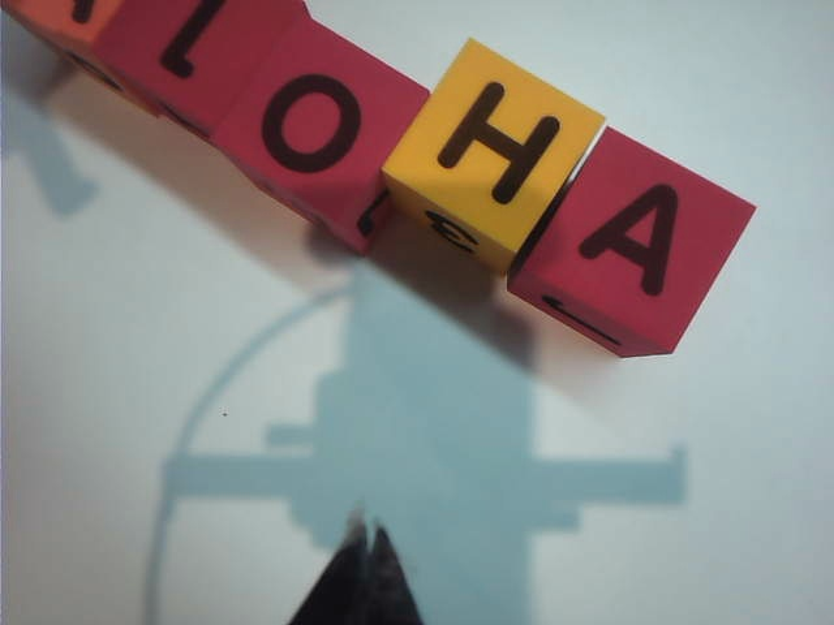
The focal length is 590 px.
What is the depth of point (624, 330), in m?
0.176
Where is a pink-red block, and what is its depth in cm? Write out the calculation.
Pixel: (322, 113)
Edge pixels: (253, 79), (380, 163)
Size in pixels = √((380 − 253)² + (163 − 79)²) = 152 px
Actual size ≈ 4.9 cm
Depth = focal length × actual size ÷ size in pixels = 590 × 4.9 ÷ 152 = 19.0 cm
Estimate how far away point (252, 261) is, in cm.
23.2
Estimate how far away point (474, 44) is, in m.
0.188
